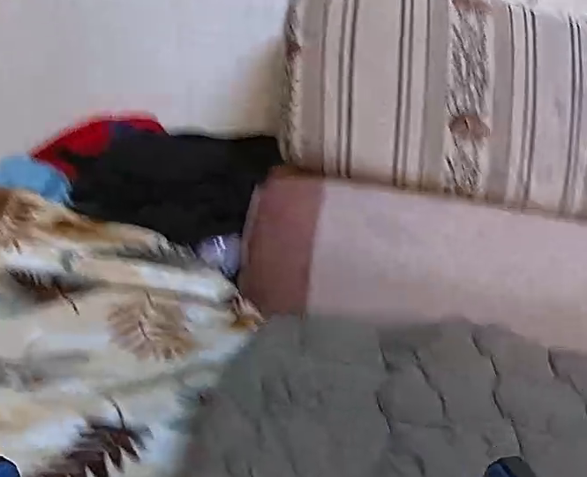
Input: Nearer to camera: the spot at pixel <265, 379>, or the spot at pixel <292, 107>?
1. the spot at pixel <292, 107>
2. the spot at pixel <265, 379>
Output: 2
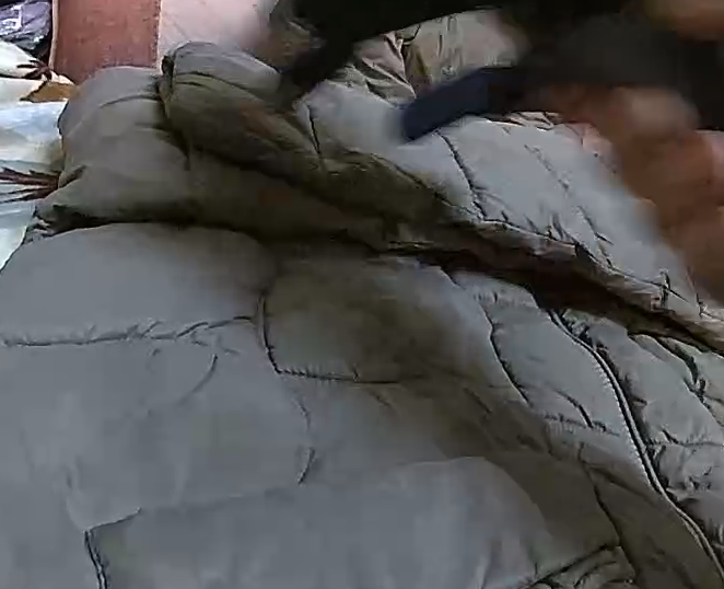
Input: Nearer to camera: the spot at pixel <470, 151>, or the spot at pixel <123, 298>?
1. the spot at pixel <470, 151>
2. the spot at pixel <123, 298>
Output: 2
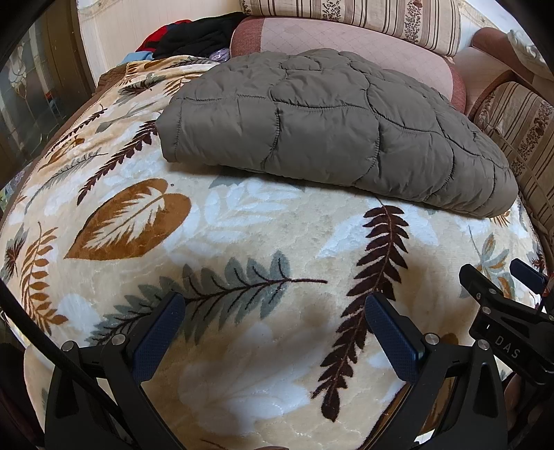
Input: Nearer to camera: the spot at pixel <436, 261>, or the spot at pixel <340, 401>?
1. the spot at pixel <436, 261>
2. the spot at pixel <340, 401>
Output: 2
